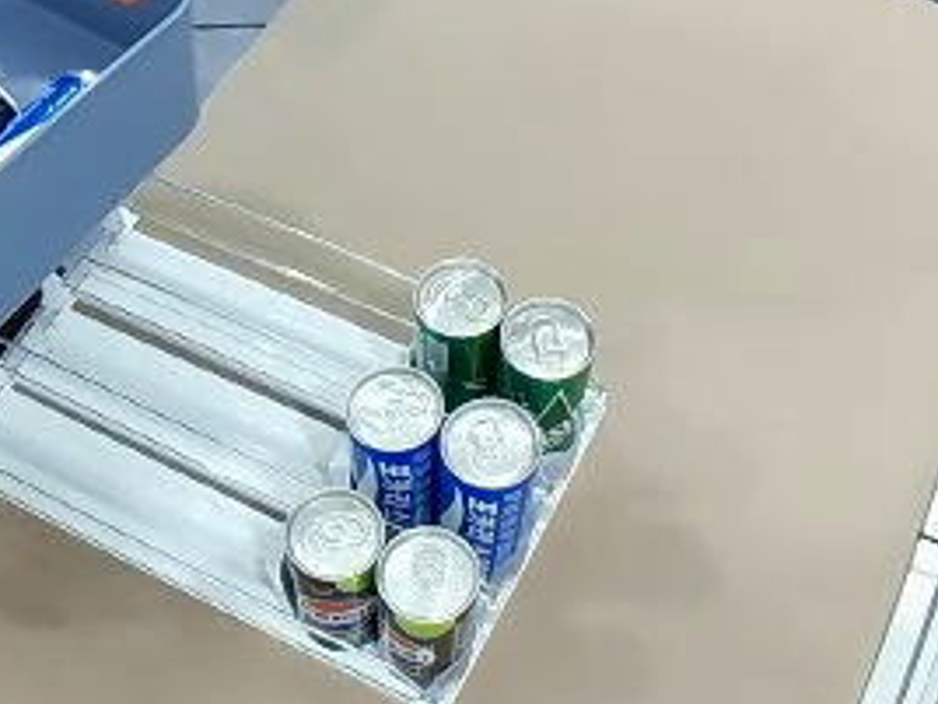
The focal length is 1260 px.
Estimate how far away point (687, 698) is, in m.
0.71
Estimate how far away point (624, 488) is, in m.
0.77
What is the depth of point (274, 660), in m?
0.74
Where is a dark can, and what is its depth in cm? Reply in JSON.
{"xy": [428, 569], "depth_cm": 62.3}
